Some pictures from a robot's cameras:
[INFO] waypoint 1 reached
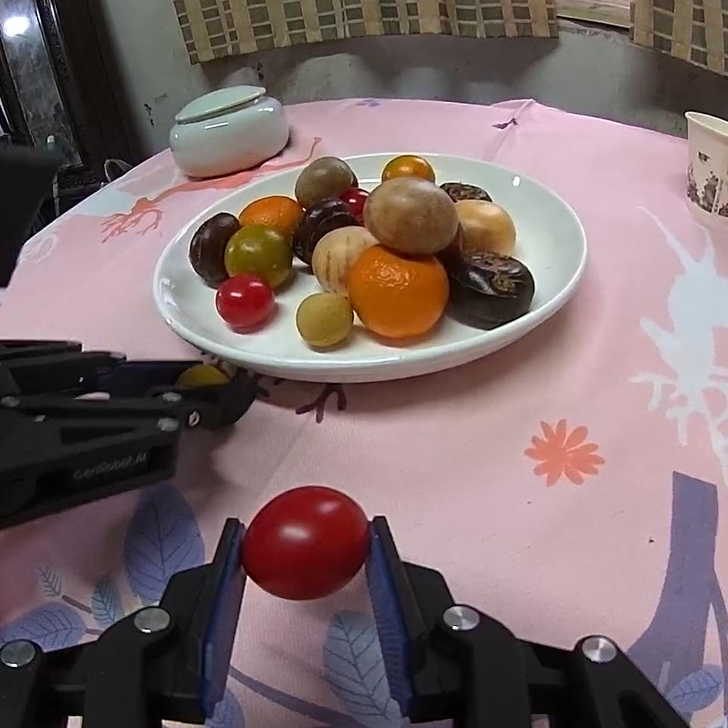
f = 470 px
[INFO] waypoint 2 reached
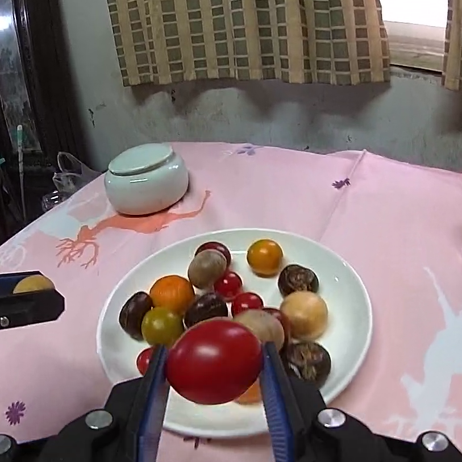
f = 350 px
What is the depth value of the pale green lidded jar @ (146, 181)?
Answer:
50.7 cm
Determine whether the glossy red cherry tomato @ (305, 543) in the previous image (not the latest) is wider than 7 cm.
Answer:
no
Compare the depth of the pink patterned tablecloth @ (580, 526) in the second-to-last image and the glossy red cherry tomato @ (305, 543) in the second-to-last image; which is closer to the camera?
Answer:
the glossy red cherry tomato
